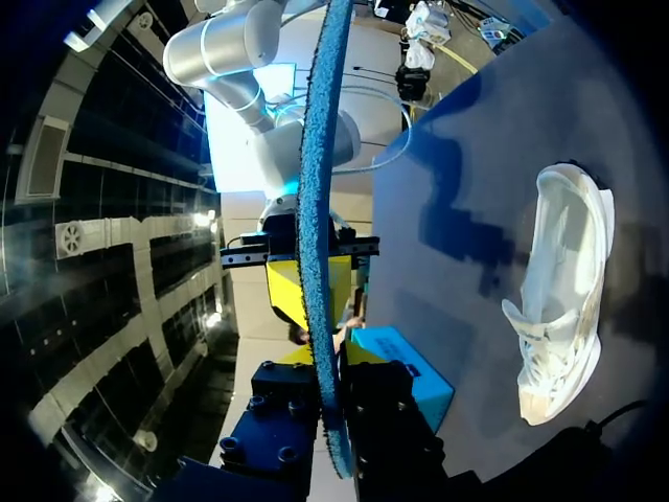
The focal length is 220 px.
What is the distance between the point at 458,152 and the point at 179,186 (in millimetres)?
5539

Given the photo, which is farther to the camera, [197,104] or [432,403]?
[197,104]

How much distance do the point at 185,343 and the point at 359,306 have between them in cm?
493.1

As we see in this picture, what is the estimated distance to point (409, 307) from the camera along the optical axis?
1.959ft

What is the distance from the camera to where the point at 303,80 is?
1713 mm

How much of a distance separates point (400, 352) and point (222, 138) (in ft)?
5.557

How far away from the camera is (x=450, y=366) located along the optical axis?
0.378 meters

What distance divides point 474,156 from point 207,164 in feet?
20.577

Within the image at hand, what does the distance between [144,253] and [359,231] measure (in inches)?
163.71

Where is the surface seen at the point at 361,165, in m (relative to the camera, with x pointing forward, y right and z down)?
(2.054, 0.283, -0.898)

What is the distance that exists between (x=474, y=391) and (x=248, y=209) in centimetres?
215.8

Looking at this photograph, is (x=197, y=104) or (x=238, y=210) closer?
(x=238, y=210)

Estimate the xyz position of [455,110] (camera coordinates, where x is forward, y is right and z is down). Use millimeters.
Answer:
(351, 269, -320)

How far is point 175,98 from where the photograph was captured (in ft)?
9.900

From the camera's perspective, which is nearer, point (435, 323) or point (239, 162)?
point (435, 323)

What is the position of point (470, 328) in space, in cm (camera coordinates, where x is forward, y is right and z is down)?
(33.8, 25.8, 13.5)

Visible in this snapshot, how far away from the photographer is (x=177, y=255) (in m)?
4.289

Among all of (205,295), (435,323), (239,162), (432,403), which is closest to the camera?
(432,403)

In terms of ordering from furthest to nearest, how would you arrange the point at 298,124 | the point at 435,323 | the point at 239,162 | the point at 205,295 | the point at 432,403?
1. the point at 205,295
2. the point at 239,162
3. the point at 435,323
4. the point at 432,403
5. the point at 298,124

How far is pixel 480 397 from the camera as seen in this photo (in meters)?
0.268

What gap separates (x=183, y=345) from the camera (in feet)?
13.946

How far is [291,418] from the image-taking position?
58mm

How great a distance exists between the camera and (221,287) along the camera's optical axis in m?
5.753
